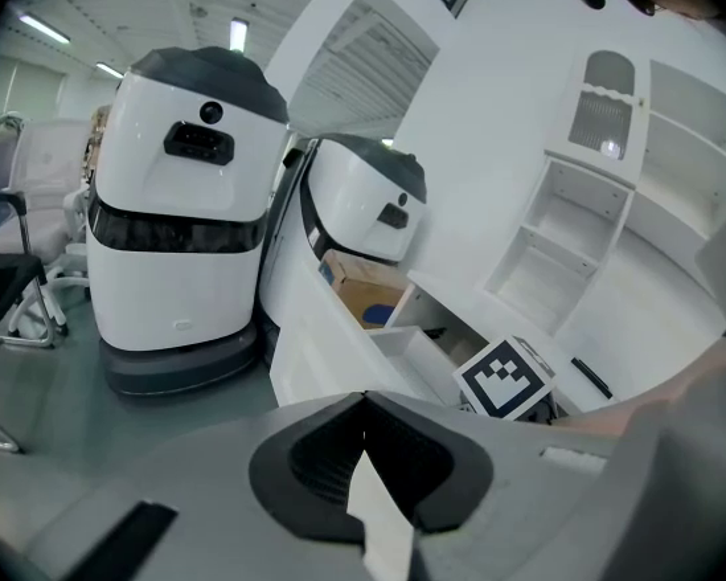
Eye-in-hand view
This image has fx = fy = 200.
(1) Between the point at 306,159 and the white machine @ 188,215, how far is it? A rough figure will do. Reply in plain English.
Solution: ~53 centimetres
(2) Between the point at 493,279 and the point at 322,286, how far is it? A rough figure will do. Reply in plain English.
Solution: ~64 centimetres
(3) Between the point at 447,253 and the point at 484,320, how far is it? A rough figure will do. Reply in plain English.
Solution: ~76 centimetres
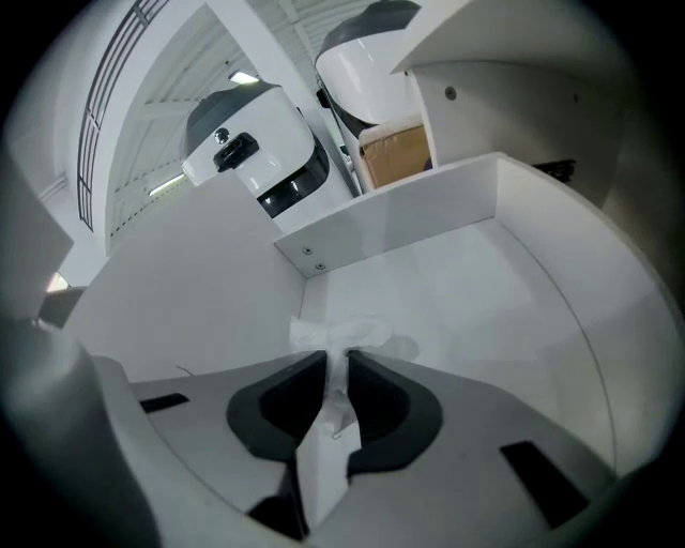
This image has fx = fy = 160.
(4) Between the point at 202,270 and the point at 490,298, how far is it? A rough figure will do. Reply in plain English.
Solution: ~25 centimetres
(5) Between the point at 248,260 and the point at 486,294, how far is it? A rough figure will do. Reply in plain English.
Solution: ~23 centimetres
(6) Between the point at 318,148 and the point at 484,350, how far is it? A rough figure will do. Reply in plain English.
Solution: ~71 centimetres
